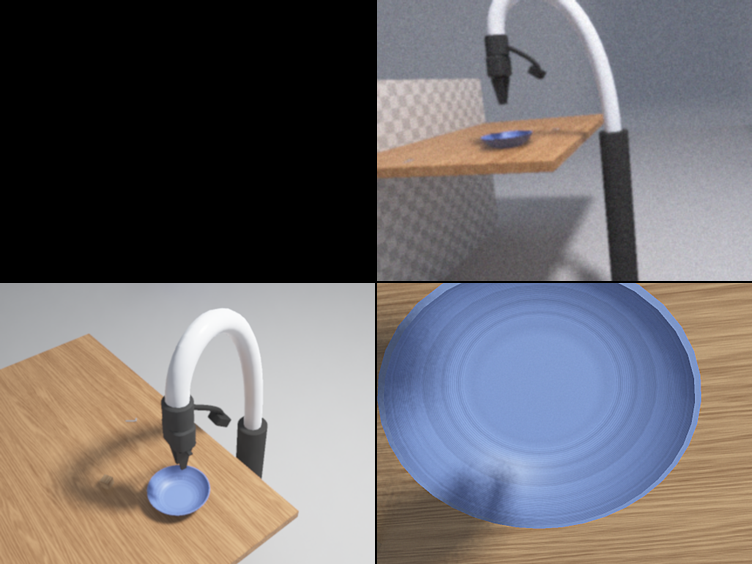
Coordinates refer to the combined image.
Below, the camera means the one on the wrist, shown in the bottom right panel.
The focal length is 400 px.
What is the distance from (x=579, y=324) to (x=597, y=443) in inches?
3.08

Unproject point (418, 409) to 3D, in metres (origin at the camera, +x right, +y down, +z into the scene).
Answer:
(-0.080, -0.008, 0.214)

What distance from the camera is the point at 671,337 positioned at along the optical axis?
186 mm

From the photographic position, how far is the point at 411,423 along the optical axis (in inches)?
8.40

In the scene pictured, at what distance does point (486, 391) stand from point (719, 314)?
0.134 m

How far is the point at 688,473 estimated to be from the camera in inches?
11.08

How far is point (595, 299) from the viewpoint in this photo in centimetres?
18.9

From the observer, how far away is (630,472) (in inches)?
9.56

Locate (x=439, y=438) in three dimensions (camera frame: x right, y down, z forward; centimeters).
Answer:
(-7.4, 0.9, 23.0)

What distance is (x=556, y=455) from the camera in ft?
0.842

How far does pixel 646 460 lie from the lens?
0.236 meters

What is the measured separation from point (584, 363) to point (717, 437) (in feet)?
0.347

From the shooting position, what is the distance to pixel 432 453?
228 millimetres

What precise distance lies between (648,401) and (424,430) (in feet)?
0.419

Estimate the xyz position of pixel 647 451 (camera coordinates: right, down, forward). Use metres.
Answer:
(0.048, 0.017, 0.236)

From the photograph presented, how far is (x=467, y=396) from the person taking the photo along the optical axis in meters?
0.231
